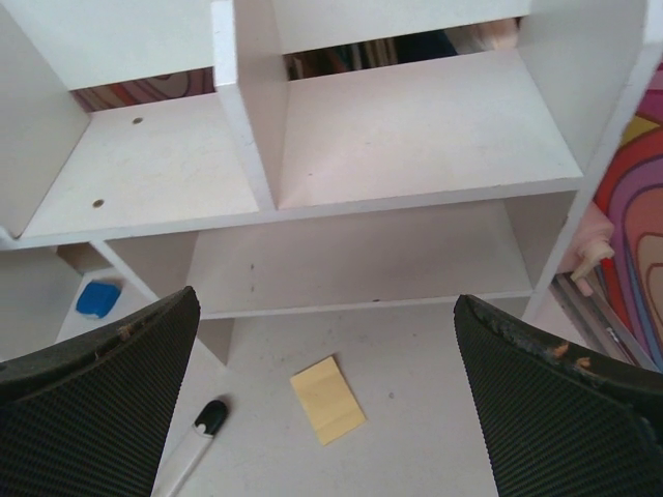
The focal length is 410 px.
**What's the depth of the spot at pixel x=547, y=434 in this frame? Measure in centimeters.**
It's roughly 8.8 cm from the lens.

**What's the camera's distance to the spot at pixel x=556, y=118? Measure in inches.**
Its depth is about 10.3 in.

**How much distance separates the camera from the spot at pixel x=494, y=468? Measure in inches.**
Maybe 4.5 in.

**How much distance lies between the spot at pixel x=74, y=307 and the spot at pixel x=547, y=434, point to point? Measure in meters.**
Best guess: 0.622 m.

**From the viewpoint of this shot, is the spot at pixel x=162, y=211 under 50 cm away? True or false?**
True.

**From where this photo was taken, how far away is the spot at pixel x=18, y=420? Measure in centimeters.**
6.4 cm or so.

